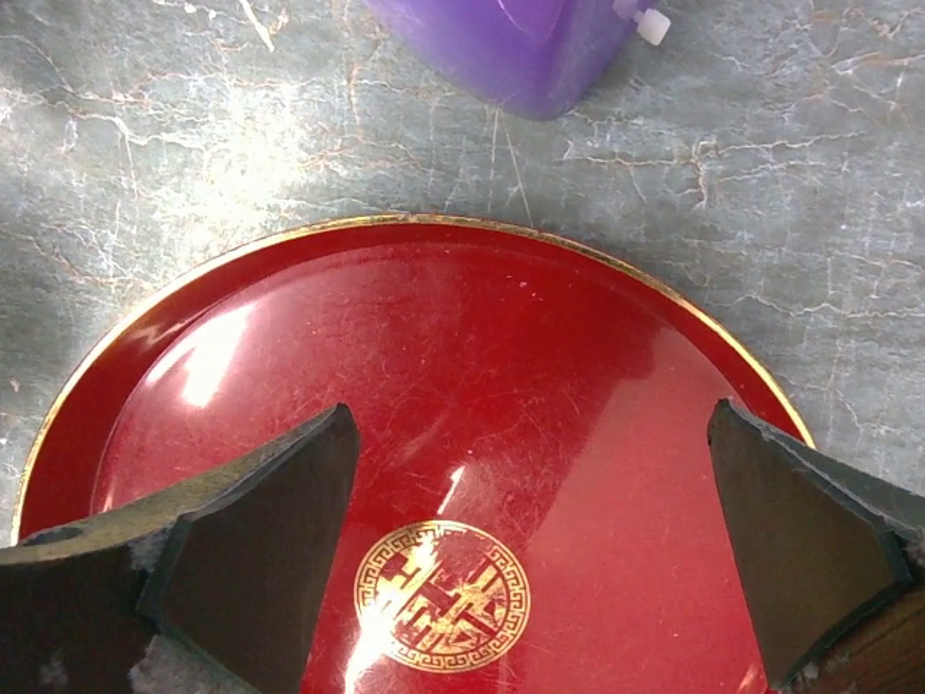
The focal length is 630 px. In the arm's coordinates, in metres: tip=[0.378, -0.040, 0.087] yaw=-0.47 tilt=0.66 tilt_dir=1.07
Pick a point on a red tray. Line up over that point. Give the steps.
Red tray: at (116, 347)
Going straight down, the gripper lands at: (530, 348)
Offset right in the image: about -0.133 m
Offset up in the image: about 0.006 m
Image right, in the arm's axes = (cos(yaw), sin(yaw)) = (cos(-0.47), sin(-0.47)) = (0.892, -0.453)
Image up, in the arm's axes = (-sin(yaw), cos(yaw)) = (0.453, 0.892)
Move = offset right * image right + offset up * image up = -0.133 * (0.892, -0.453) + 0.006 * (0.453, 0.892) = (-0.116, 0.066) m
Target = tip + move = (0.378, -0.040) + (-0.116, 0.066) = (0.262, 0.026) m
Distance to move = sqrt((-0.116)^2 + 0.066^2) = 0.133 m
Lined up already (within 0.02 m)? 0.133 >= 0.02, so no
